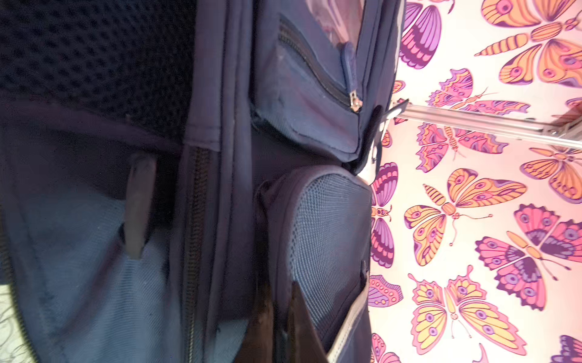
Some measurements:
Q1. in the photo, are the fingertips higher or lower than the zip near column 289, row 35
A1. lower

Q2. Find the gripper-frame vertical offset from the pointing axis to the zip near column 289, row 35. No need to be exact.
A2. up: 0.10 m

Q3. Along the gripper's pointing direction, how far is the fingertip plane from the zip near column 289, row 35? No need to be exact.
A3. 0.03 m

